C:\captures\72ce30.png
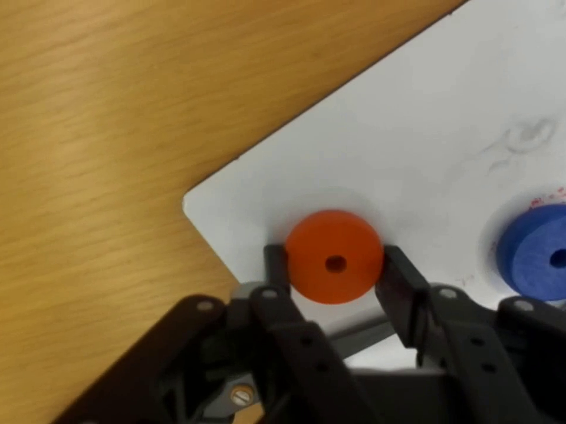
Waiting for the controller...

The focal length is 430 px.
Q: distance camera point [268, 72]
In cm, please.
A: Maybe 15.5 cm.
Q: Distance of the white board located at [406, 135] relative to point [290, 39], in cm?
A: roughly 5.5 cm
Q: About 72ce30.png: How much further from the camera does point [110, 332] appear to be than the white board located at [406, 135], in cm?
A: It's 2.9 cm farther away.
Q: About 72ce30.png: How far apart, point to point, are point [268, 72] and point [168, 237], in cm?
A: Approximately 7.7 cm.
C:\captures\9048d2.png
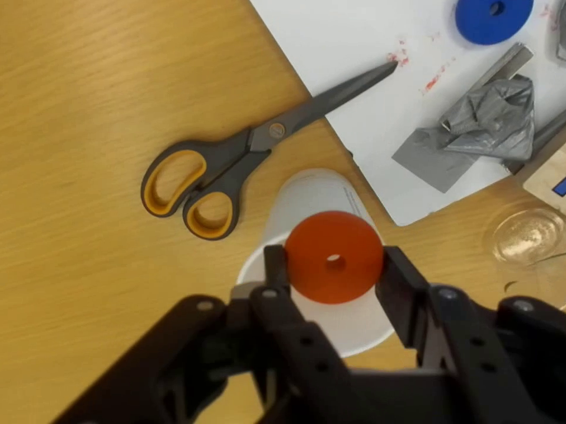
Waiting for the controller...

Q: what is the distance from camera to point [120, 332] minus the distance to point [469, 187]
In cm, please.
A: About 9.4 cm further away.
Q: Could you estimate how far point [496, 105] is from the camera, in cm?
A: I'd estimate 26.8 cm.
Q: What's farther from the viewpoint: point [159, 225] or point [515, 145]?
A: The more distant is point [159, 225].
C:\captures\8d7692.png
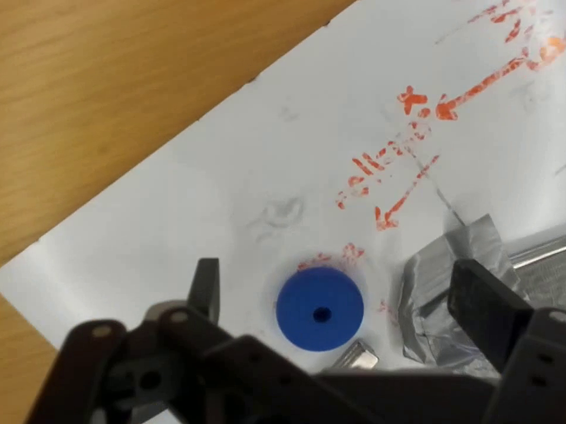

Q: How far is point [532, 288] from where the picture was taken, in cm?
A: It's roughly 20.4 cm from the lens.
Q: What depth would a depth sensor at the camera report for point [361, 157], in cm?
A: Close to 18.7 cm.
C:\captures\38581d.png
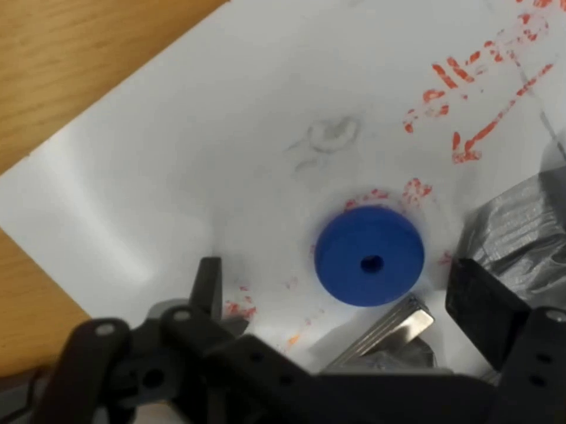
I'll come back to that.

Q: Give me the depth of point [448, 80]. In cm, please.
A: That's 14.4 cm.
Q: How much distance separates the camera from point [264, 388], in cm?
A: Depth: 8.2 cm.
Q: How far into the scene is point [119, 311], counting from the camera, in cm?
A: I'd say 17.7 cm.
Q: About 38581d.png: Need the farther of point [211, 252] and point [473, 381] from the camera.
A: Point [211, 252] is the farther one.
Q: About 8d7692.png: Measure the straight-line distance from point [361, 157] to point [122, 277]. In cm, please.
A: roughly 11.9 cm
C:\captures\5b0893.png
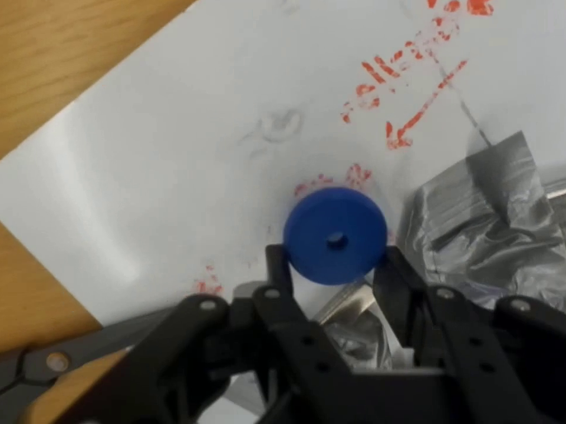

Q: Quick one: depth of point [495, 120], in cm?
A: Roughly 16.9 cm from the viewpoint.
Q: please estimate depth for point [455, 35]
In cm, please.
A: I'd say 15.8 cm.
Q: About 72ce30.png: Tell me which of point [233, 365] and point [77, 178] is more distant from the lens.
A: The farther one is point [77, 178].
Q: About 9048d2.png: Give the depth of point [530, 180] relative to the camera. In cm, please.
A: I'd estimate 27.6 cm.
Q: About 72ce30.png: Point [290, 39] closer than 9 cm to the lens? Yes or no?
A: No
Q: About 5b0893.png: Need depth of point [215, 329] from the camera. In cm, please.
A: That's 11.1 cm.
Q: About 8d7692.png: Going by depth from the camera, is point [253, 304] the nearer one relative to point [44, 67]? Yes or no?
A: No
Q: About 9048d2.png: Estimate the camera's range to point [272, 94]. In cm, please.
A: It's roughly 28.5 cm from the lens.
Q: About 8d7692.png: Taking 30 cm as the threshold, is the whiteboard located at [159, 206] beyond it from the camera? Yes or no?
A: No
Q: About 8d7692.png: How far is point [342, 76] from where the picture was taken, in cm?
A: 17.7 cm or so.
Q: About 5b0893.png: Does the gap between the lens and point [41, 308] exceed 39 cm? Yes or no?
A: No
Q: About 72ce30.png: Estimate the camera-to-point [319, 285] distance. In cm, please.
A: Depth: 16.7 cm.
